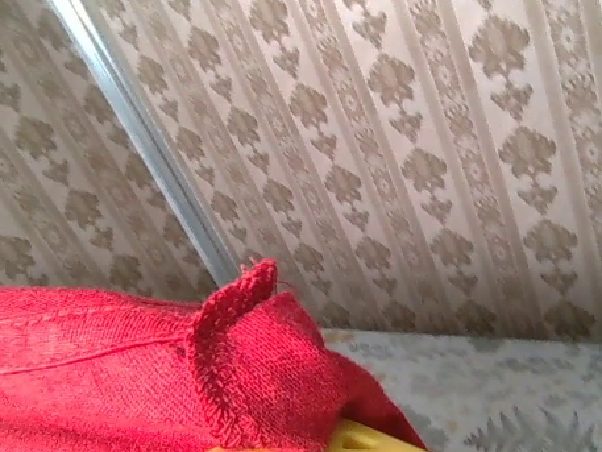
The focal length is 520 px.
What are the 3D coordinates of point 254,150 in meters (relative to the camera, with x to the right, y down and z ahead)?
(-0.078, -0.126, 0.880)

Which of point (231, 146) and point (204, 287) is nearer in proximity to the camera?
point (231, 146)

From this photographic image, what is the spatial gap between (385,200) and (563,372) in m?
0.346

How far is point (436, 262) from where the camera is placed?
2.657ft

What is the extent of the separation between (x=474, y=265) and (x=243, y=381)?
746mm

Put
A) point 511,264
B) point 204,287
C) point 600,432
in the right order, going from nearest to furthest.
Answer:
point 600,432 → point 511,264 → point 204,287

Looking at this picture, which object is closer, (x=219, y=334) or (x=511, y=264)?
(x=219, y=334)

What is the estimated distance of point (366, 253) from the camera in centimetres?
87.7

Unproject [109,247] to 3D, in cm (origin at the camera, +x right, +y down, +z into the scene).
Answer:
(-33.9, 3.8, 91.2)

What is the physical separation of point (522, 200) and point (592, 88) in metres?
0.165

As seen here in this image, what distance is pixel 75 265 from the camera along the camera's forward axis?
0.860 m

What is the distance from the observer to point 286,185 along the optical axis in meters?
0.885

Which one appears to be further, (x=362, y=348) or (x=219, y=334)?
(x=362, y=348)

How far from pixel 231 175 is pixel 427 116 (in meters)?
0.398

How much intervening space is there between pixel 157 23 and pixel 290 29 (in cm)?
25.0

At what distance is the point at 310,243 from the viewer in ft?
3.073

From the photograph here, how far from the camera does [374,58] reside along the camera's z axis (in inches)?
26.60

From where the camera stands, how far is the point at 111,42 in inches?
35.74

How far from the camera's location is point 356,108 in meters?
0.732

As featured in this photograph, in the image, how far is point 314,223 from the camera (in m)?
0.902

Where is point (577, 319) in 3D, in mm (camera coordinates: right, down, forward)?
(398, 135, 728)

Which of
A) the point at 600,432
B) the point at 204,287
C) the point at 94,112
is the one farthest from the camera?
the point at 204,287

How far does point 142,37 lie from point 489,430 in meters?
0.798
